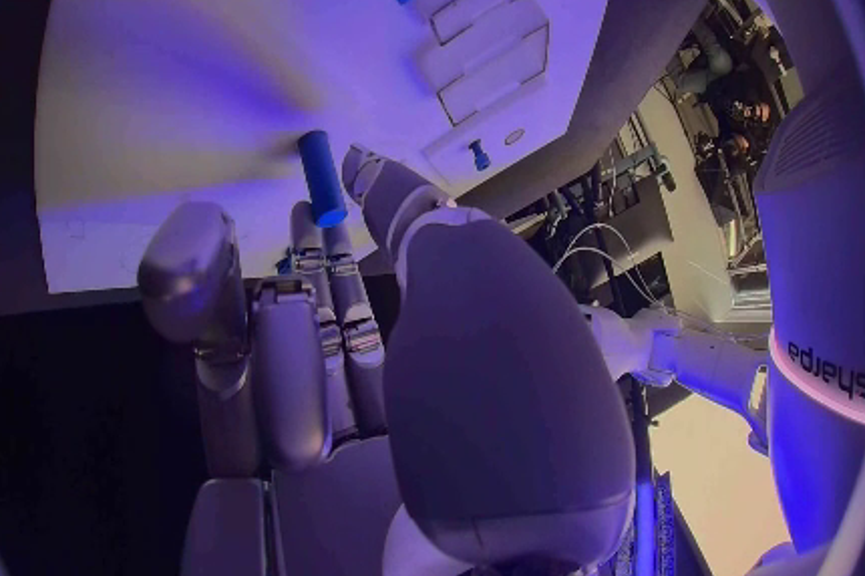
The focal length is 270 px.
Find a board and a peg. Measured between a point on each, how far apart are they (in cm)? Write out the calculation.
Board: at (196, 57), depth ≈ 7.0 cm
Peg: at (318, 174), depth ≈ 12.3 cm
Gap across the image ≈ 4.6 cm
Depth gap = 12.3 − 7.0 = 5.3 cm
Total distance = √(gap across the image² + depth gap²) = √(4.6² + 5.3²) = 7.0 cm
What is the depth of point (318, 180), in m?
0.122
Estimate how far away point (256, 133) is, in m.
0.120
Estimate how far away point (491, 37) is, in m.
0.108
